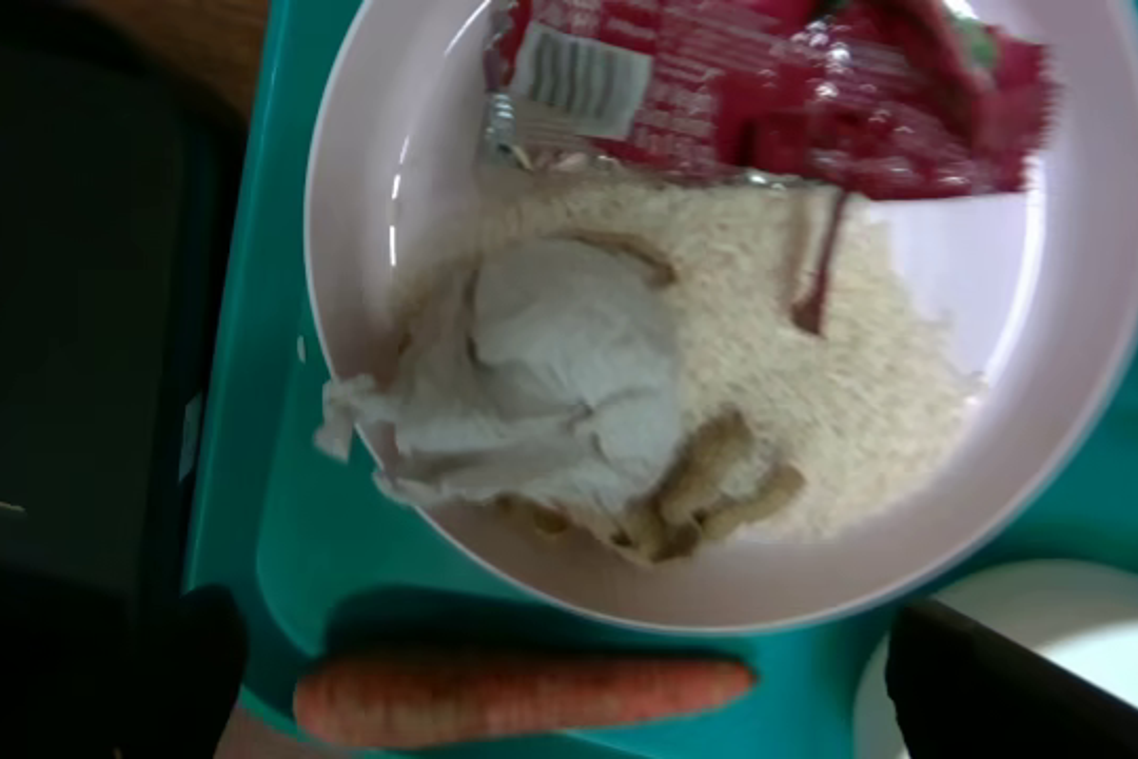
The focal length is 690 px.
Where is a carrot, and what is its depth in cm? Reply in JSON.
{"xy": [401, 696], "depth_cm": 18.0}
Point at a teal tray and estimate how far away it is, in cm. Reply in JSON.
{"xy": [336, 566], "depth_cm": 19.8}
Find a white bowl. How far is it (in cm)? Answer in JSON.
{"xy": [1033, 264], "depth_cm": 16.2}
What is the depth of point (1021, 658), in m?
0.07
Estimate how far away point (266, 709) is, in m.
0.20
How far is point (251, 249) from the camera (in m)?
0.16
